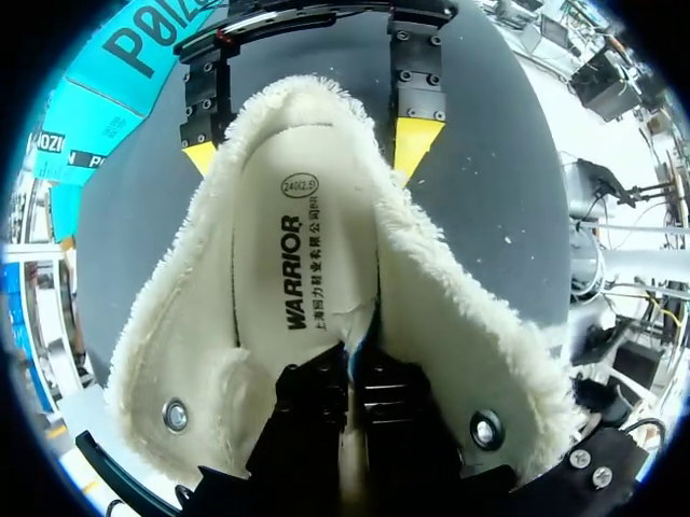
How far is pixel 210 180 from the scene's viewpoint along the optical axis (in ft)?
0.230

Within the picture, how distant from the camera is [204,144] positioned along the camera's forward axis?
78 millimetres

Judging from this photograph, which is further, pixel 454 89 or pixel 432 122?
pixel 454 89

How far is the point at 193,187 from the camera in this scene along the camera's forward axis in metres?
0.125

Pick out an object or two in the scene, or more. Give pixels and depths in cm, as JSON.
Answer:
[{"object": "printed insole", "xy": [292, 248], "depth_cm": 9.6}]

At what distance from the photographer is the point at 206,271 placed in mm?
71

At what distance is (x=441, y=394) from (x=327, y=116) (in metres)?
0.115

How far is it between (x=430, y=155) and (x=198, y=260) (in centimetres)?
12.0

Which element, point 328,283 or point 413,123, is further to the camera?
point 328,283

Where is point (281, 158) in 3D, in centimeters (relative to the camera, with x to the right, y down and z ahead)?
(-3.1, -4.7, 9.1)

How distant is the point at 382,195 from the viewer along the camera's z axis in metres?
0.079

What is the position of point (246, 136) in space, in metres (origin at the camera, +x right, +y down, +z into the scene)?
(-0.044, -0.054, 0.077)

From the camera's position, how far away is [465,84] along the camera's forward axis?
10.4cm

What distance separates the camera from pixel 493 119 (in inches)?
4.09

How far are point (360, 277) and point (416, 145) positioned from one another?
60 millimetres

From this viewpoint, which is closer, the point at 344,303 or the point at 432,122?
the point at 432,122

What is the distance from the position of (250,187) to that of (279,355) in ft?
0.255

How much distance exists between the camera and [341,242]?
0.312 ft
